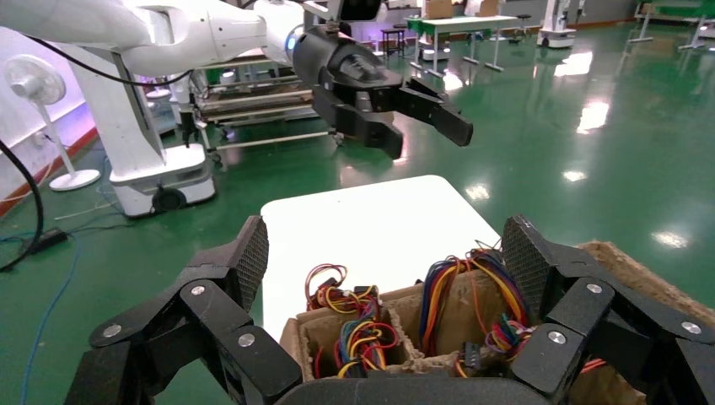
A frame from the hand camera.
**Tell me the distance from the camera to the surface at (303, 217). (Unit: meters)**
0.99 m.

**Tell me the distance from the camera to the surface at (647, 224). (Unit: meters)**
1.85 m.

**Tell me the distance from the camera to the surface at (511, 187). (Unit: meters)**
2.21 m.

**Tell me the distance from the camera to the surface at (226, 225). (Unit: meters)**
1.98 m.

